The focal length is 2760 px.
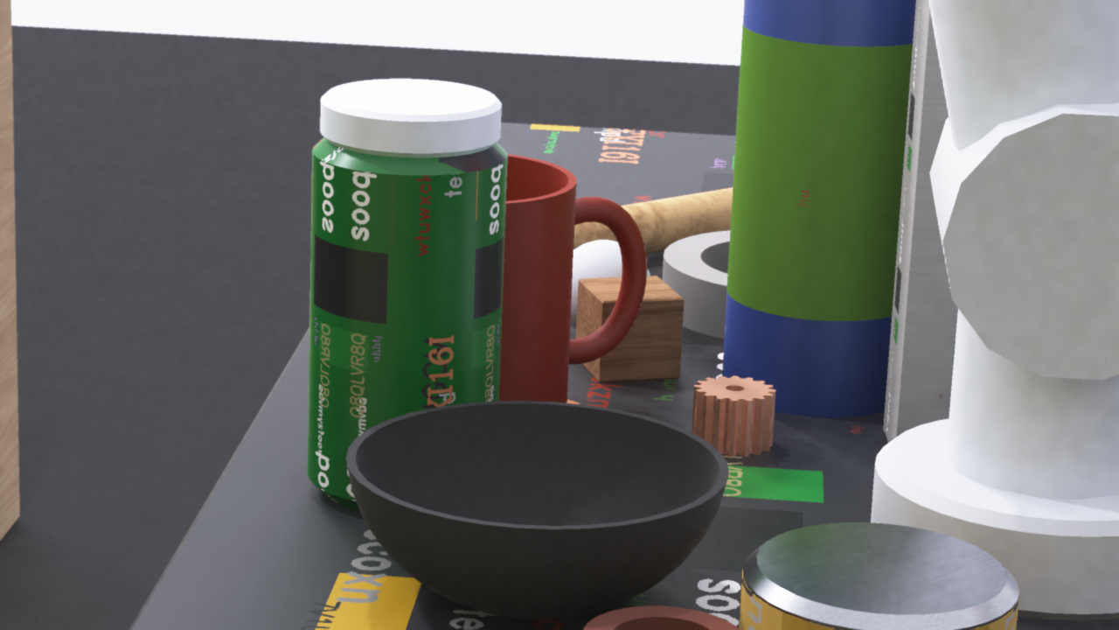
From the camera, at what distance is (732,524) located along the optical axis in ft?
3.219

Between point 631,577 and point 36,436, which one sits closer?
point 631,577

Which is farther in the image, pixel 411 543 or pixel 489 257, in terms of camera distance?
pixel 489 257

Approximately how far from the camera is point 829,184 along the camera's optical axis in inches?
42.33

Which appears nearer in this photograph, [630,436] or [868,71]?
[630,436]

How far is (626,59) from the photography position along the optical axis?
561.3 centimetres

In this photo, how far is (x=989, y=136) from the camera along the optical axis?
2.921ft

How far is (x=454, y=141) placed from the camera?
36.97 inches

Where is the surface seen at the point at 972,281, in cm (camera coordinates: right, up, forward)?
(13.2, 1.1, 88.5)

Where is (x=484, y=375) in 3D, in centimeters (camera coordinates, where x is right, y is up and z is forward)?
(-2.6, -2.1, 97.2)

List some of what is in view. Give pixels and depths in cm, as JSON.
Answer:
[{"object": "gear", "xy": [734, 415], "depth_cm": 104.7}, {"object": "block", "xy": [645, 336], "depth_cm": 113.3}]

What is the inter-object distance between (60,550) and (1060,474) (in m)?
2.117

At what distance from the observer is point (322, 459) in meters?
0.978

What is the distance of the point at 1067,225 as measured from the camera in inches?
34.53

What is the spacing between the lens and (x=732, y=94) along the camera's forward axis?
5327mm

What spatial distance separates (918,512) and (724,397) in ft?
0.477

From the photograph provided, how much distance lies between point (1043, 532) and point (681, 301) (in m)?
0.271

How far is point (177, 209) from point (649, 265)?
3061mm
